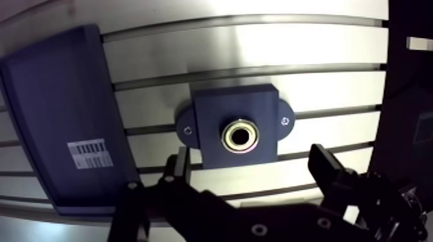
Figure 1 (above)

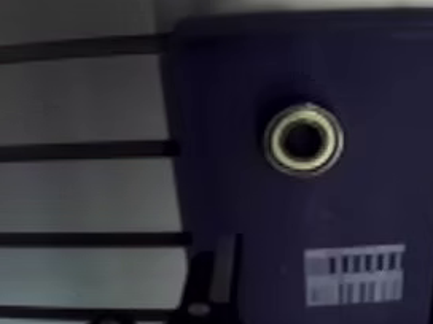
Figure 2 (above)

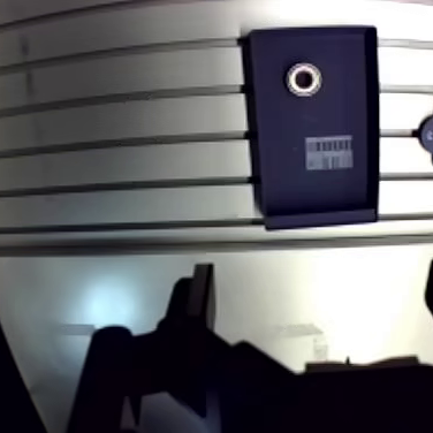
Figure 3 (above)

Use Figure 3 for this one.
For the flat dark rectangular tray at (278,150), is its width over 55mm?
yes
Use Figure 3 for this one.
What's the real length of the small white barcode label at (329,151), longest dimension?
52mm
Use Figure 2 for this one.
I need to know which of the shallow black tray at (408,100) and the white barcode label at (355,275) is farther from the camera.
the white barcode label
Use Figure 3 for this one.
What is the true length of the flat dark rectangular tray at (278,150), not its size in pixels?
211mm
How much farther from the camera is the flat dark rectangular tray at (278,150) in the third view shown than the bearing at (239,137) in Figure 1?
239mm
